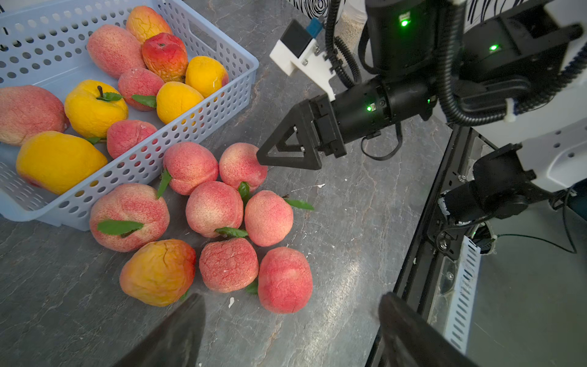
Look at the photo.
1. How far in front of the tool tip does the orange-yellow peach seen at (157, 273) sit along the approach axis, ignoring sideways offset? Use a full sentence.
The axial distance from the jaws to the orange-yellow peach seen at (157, 273) is 8.6 cm.
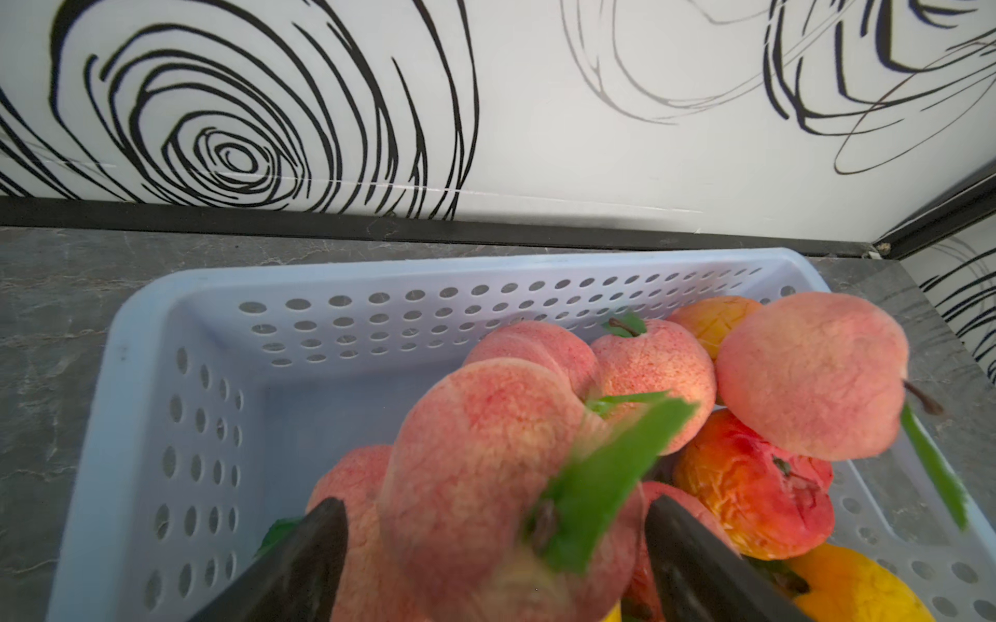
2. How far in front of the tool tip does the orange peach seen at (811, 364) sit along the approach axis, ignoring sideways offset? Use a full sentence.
The axial distance from the jaws to the orange peach seen at (811, 364) is 5.5 cm.
